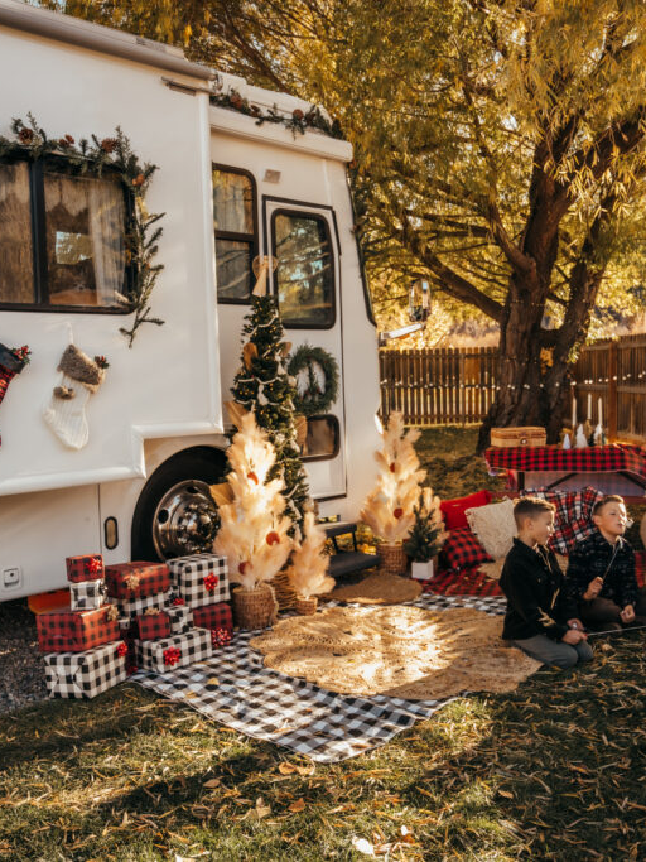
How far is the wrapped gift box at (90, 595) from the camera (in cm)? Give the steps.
Edges: (69, 595), (105, 595)
Real span ≈ 19.2 cm
Span in the image = 105 - 69 = 36 px
Focal length ≈ 800 px
Distance = focal length · real span / span in the image = 800 · 19.2 / 36 = 426.7 cm
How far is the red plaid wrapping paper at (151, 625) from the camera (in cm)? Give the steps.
Edges: (136, 625), (170, 625)
Real span ≈ 19.7 cm
Span in the image = 170 - 136 = 34 px
Distance = focal length · real span / span in the image = 800 · 19.7 / 34 = 463.5 cm
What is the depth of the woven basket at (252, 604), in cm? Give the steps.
Edges: (260, 584), (260, 629)
Real span ≈ 29.3 cm
Span in the image = 629 - 584 = 45 px
Distance = focal length · real span / span in the image = 800 · 29.3 / 45 = 520.9 cm
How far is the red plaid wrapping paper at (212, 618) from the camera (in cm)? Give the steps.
Edges: (192, 616), (232, 616)
Real span ≈ 24.9 cm
Span in the image = 232 - 192 = 40 px
Distance = focal length · real span / span in the image = 800 · 24.9 / 40 = 498.0 cm
